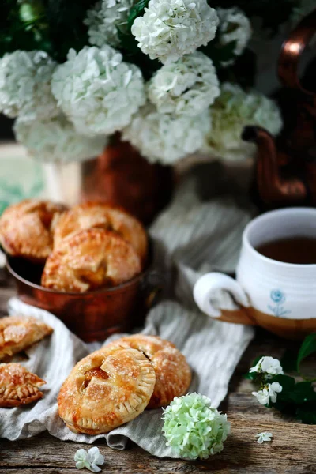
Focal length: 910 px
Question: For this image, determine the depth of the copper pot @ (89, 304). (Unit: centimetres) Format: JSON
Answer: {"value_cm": 88.5}

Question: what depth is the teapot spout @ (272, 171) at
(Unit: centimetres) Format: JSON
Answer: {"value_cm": 93.3}

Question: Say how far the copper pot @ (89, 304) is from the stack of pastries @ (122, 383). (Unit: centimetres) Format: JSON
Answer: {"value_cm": 13.1}

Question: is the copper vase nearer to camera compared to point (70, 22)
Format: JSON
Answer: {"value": false}

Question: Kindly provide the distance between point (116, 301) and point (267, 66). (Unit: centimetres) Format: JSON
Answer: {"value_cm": 37.5}

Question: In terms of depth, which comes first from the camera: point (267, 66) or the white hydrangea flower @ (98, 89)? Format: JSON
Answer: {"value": "white hydrangea flower @ (98, 89)"}

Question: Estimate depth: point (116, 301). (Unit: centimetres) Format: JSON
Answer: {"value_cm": 89.5}

